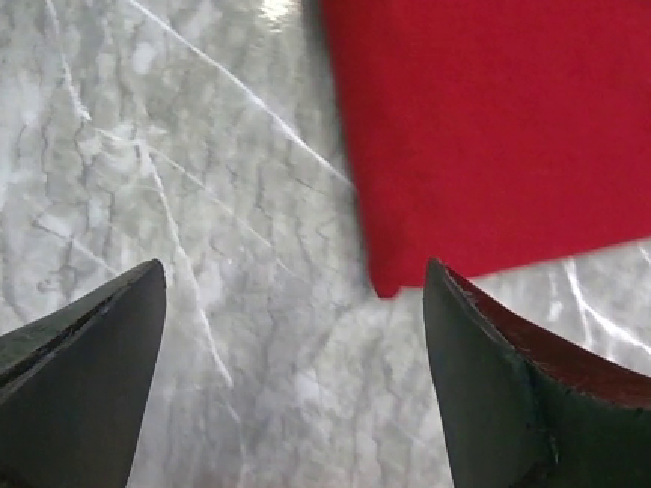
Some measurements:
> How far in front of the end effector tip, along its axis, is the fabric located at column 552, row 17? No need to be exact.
Approximately 4 in
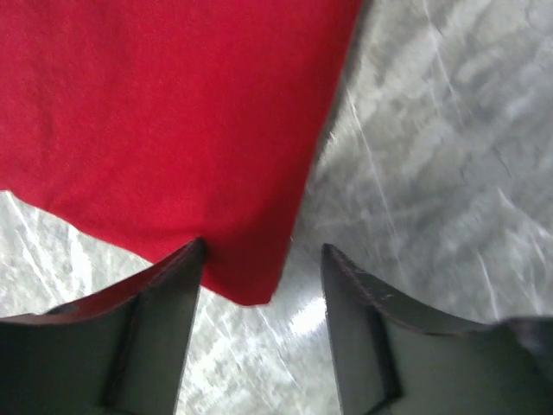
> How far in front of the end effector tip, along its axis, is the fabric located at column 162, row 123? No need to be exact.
Approximately 2 in
